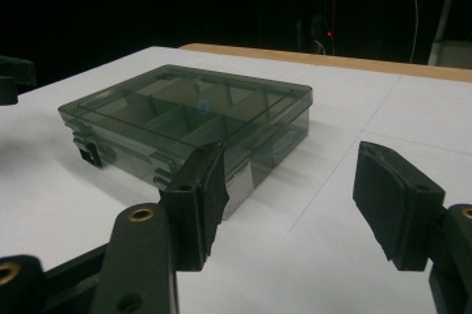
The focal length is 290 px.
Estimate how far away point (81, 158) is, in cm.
27.6
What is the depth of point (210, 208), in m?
0.082
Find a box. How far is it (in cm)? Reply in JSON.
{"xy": [178, 107], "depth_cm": 25.3}
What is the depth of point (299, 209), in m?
0.196
